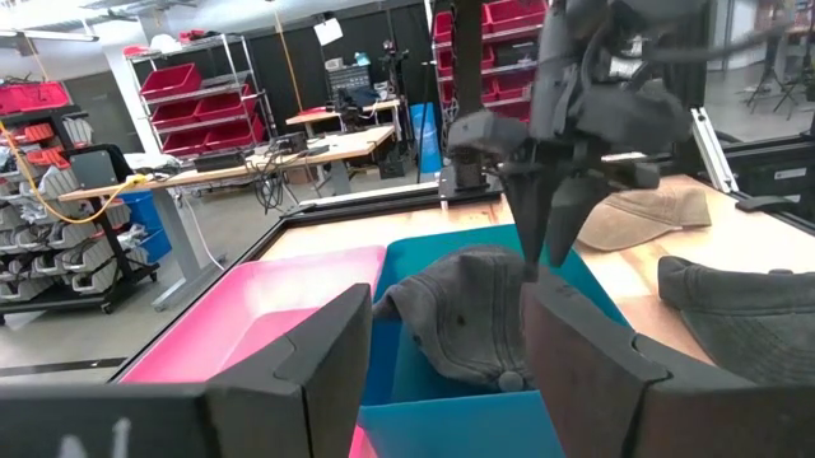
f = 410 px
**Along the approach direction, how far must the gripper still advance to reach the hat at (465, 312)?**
218 mm

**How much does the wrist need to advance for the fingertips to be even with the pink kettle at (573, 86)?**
Can't see any pink kettle

